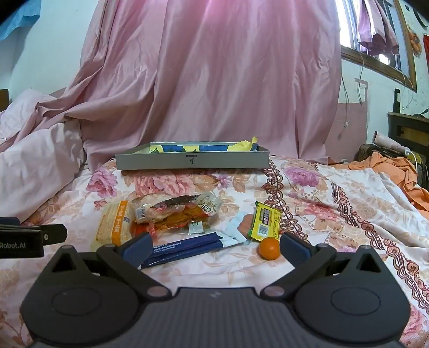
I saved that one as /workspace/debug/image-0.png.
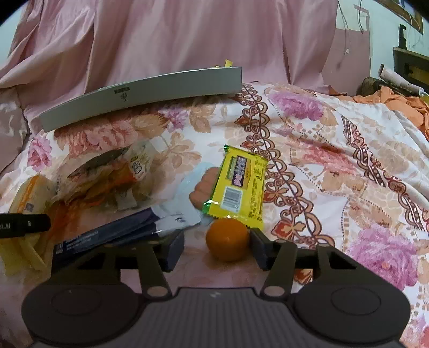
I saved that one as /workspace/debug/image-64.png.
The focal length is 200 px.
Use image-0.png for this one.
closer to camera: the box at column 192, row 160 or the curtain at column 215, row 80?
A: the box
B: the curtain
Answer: A
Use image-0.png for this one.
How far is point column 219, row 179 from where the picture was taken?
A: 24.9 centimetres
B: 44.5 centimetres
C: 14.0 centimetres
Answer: B
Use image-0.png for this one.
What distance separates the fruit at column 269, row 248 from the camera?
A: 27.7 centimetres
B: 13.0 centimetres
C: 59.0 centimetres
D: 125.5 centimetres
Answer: A
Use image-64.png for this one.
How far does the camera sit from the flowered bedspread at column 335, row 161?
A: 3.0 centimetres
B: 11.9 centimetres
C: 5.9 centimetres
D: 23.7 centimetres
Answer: D
